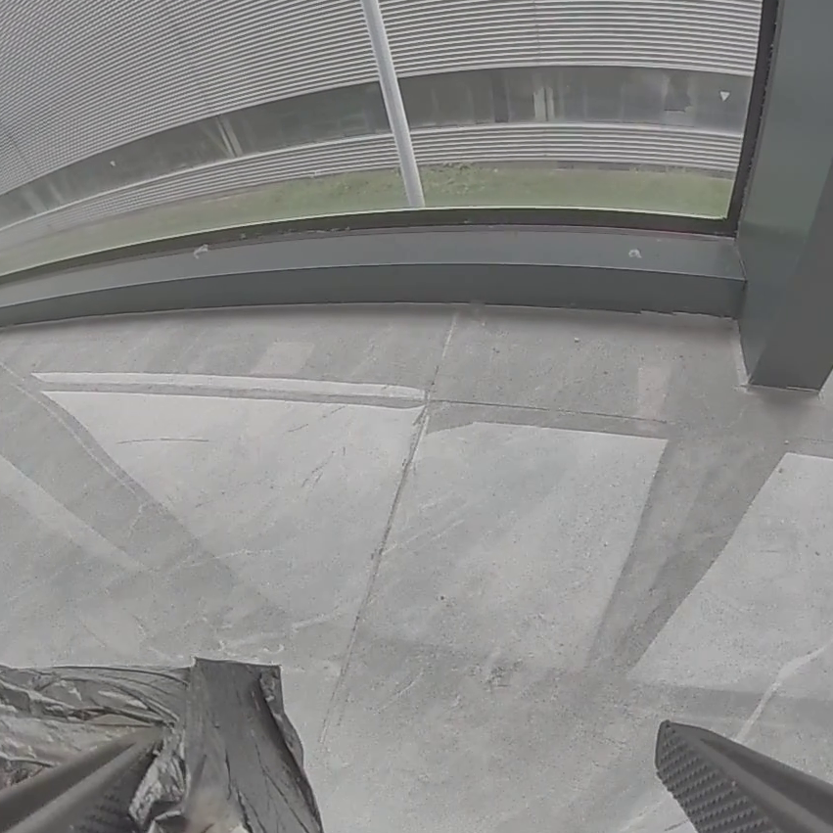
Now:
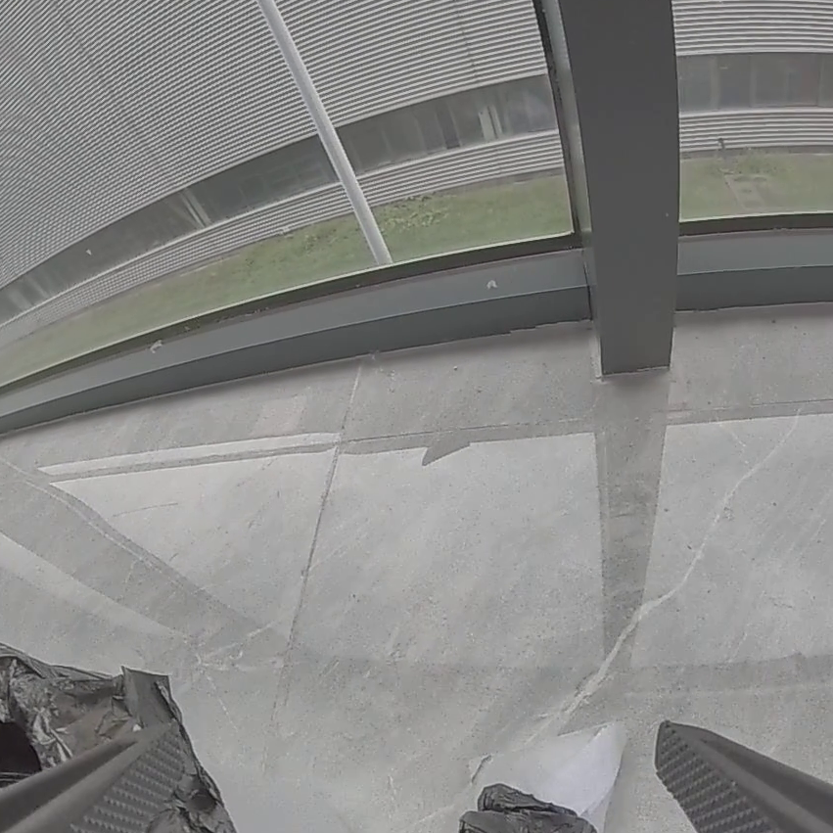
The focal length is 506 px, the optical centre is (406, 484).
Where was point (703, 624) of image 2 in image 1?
out of view
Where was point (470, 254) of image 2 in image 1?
[607, 215]
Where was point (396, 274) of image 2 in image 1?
[518, 218]
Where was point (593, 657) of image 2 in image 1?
[734, 715]
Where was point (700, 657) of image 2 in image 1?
out of view
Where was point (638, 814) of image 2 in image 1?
out of view
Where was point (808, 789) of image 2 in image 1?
on the gripper
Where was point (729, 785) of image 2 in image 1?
on the gripper
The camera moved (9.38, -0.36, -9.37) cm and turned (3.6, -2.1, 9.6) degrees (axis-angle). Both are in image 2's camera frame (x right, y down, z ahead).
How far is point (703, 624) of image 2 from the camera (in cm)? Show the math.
Match in image 1: out of view, so can't triangulate
Depth ≈ 31.3 cm
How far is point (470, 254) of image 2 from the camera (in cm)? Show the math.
Match in image 1: (607, 215)
Lens distortion: too large to triangulate
Depth ≈ 53.7 cm
